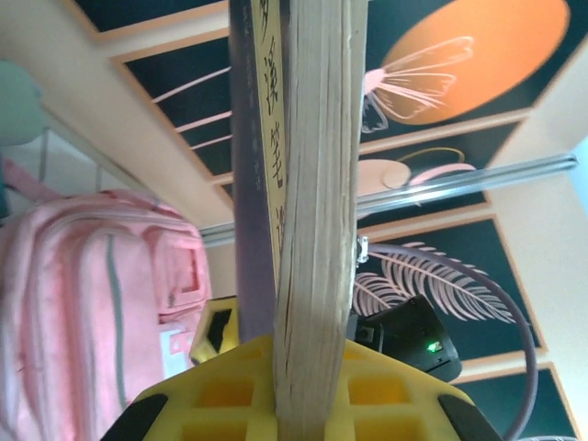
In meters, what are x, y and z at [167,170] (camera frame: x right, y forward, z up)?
(-0.223, 0.650, 0.094)

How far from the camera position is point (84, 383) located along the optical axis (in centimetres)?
31.2

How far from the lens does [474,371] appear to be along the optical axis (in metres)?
0.768

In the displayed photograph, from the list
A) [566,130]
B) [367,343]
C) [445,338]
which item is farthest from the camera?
[566,130]

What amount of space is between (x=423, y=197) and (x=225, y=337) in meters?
0.829

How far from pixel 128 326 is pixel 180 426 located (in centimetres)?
38.4

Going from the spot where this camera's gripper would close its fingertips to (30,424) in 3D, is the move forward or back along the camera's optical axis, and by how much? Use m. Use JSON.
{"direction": "forward", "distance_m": 0.174}

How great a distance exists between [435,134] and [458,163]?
178mm

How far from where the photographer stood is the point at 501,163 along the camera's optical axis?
0.871 metres

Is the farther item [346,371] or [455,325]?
[455,325]

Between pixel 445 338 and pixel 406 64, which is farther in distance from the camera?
pixel 406 64

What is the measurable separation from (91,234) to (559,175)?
1.020m

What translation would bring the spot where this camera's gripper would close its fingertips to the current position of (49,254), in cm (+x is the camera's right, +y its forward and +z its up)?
(-21.4, 22.1, 0.6)

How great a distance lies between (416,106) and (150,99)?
0.416 meters

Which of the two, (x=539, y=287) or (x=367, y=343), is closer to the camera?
(x=367, y=343)

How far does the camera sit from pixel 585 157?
2.698 ft

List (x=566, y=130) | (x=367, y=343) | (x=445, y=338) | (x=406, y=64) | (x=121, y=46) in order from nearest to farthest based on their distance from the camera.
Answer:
(x=367, y=343), (x=445, y=338), (x=121, y=46), (x=406, y=64), (x=566, y=130)

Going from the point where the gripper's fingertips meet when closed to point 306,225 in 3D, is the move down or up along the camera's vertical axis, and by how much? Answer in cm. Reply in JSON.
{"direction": "up", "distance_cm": 3.4}

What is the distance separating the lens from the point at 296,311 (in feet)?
0.193

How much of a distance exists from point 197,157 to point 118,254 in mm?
272

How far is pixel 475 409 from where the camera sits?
60 mm

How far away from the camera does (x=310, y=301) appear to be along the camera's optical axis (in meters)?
0.059

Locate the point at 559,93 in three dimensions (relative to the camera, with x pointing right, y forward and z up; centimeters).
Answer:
(46.8, 63.2, 22.7)

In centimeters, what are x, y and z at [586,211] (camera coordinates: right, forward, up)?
(70.1, 85.7, 2.6)

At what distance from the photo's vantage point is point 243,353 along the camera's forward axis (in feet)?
0.263

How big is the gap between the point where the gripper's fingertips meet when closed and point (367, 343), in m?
0.153

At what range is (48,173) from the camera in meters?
0.421
